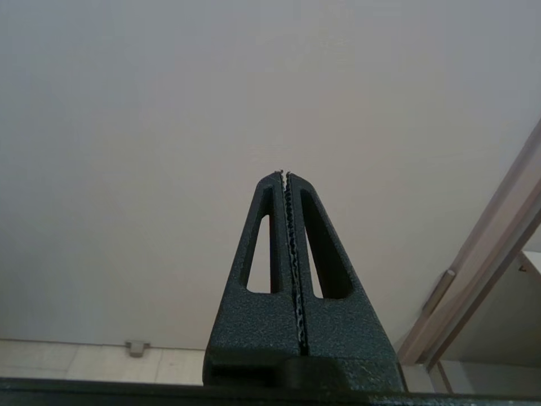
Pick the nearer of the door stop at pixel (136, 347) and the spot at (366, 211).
The spot at (366, 211), I think.

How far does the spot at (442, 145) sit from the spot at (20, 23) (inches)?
Approximately 22.2 in.

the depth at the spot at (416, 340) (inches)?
Estimated at 31.0 in.

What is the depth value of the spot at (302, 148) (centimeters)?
Depth: 51.7 cm.

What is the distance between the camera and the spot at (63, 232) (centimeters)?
59.5 cm from the camera.

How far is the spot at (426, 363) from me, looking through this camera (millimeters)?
Looks like 837 mm.

